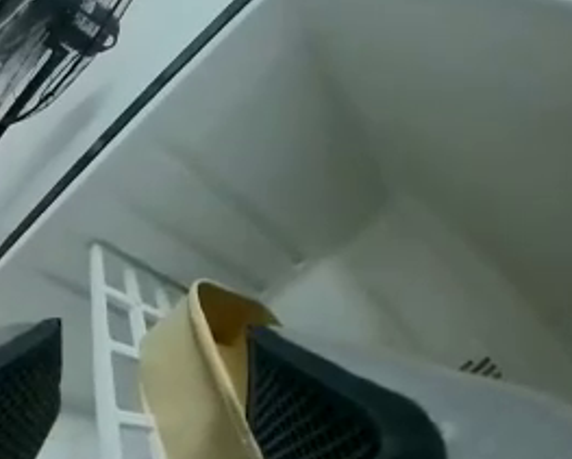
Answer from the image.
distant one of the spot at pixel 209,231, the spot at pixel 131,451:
the spot at pixel 209,231
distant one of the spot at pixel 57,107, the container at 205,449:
the spot at pixel 57,107
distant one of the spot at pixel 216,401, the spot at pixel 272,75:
the spot at pixel 272,75
